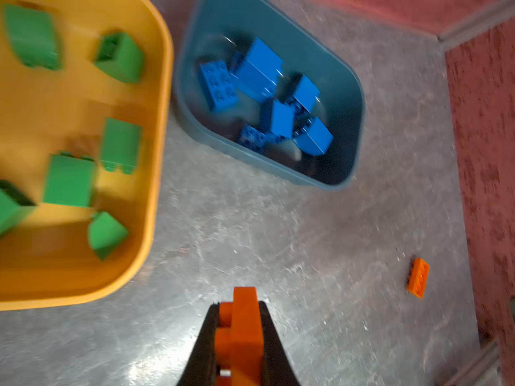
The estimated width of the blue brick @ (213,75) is 1.5 in.
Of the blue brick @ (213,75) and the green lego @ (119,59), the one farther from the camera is the blue brick.
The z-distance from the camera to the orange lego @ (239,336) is 2.6 in.
